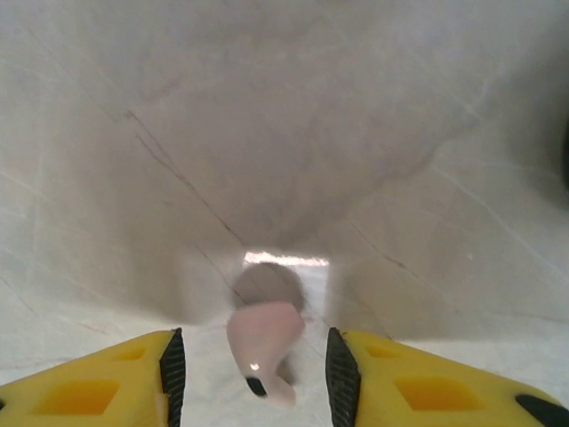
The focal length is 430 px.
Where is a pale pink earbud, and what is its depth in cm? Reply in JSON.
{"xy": [264, 331], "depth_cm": 9.1}
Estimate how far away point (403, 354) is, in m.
0.075
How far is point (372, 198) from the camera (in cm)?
8.3
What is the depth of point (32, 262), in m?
0.098
